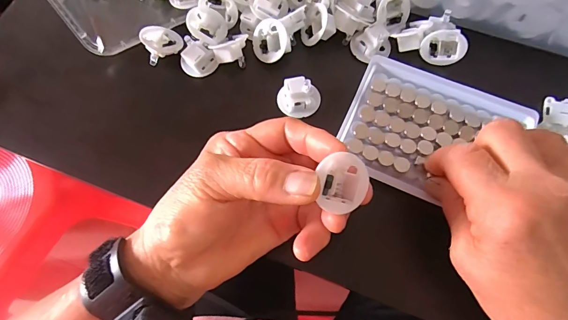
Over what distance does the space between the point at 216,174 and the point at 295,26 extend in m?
0.16

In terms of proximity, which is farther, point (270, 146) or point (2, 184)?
point (2, 184)

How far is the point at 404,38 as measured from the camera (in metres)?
0.28

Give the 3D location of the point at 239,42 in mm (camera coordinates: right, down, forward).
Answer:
(-36, -93, 288)

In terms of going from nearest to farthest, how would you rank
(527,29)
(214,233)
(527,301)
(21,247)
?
(527,301), (214,233), (527,29), (21,247)

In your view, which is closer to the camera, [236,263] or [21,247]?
[236,263]

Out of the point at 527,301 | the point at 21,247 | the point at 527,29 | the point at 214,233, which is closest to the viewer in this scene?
the point at 527,301

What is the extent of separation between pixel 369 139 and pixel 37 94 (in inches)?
10.91

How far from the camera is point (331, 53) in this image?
12.05 inches

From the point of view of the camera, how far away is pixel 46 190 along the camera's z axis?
0.57 meters

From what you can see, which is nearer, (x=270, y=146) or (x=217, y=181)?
(x=217, y=181)

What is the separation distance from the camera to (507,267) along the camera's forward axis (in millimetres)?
169

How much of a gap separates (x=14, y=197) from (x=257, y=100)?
48.4cm

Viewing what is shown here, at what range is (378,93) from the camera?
0.906 feet

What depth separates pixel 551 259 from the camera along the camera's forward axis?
0.16m

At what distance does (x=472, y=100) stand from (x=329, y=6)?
0.441 feet

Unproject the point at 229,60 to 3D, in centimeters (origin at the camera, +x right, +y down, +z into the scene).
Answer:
(-4.3, -7.9, 28.7)

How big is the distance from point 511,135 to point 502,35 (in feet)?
0.50

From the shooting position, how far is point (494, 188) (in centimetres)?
17.6

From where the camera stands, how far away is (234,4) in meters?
0.30

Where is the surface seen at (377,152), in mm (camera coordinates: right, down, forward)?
(67, -6, 259)

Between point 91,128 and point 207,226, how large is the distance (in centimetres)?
16.0

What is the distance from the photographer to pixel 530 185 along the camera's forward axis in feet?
0.56
